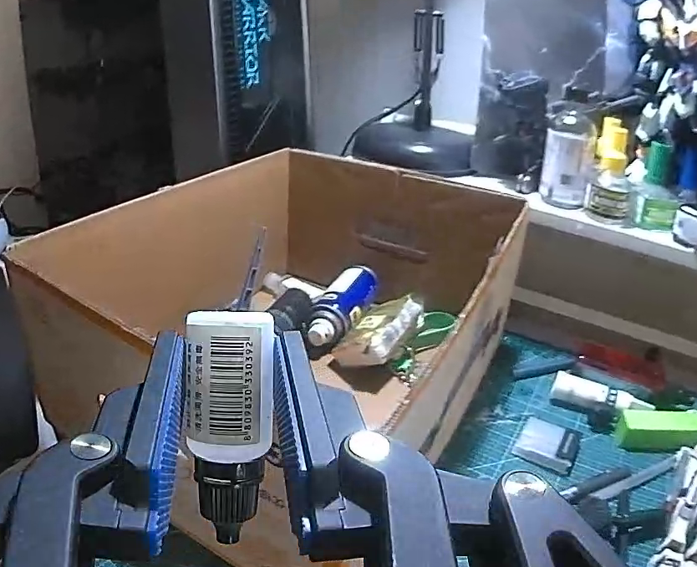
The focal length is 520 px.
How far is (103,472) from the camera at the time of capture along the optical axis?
0.072 m

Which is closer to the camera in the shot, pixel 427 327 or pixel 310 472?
pixel 310 472

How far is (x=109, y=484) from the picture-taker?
74 millimetres

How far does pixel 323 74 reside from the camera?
0.716 m

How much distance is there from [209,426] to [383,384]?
0.342 m

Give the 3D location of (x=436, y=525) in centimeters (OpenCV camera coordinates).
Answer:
(1.4, 3.5, 6.9)

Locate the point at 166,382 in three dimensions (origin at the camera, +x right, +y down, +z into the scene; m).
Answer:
(-0.035, 0.020, 0.097)

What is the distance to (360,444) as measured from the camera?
0.085 m

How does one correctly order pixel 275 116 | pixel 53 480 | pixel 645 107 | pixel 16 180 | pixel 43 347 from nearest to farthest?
pixel 53 480 < pixel 43 347 < pixel 645 107 < pixel 275 116 < pixel 16 180

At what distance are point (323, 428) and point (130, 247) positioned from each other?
13.25 inches

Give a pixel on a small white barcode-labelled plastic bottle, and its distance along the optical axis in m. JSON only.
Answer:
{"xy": [227, 391], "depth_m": 0.112}

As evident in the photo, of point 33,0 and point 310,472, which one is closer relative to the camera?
point 310,472

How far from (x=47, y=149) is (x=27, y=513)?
88.8 centimetres

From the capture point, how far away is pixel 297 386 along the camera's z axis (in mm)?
102

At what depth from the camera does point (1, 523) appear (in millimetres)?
60

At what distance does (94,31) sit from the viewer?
0.571 m

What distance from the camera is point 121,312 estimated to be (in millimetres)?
390

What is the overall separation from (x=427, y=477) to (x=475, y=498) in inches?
0.44

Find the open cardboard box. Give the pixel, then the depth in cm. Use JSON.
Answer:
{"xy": [406, 416], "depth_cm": 20.7}
